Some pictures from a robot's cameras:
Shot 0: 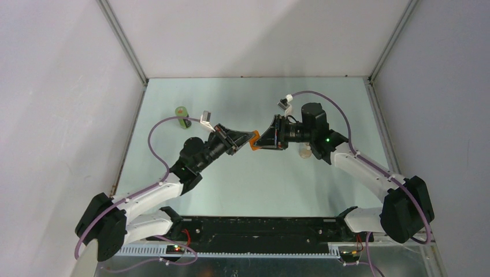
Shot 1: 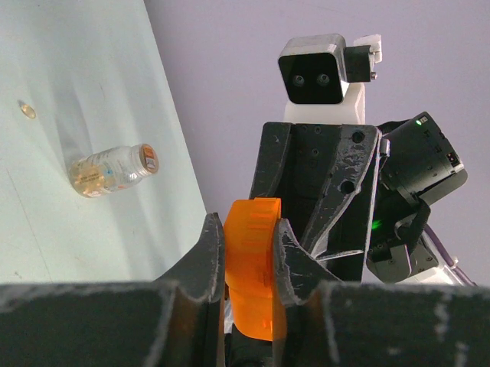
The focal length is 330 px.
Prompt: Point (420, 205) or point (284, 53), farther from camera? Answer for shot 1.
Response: Point (420, 205).

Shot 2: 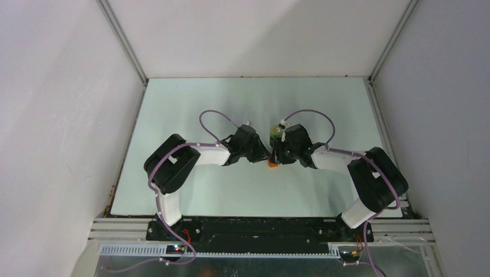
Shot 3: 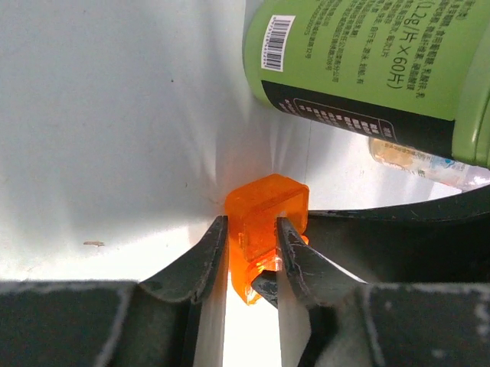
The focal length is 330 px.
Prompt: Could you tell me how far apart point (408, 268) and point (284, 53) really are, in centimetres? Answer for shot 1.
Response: 21.6 cm.

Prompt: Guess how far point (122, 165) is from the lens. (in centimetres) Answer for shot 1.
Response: 38.0 cm.

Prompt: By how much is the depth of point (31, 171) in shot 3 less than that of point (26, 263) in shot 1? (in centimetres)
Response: 22.0 cm.

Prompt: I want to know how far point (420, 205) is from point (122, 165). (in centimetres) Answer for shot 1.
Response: 31.1 cm.

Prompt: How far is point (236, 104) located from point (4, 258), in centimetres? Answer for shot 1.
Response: 57.6 cm.

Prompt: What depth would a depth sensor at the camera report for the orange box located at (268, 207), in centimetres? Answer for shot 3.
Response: 14.8 cm.

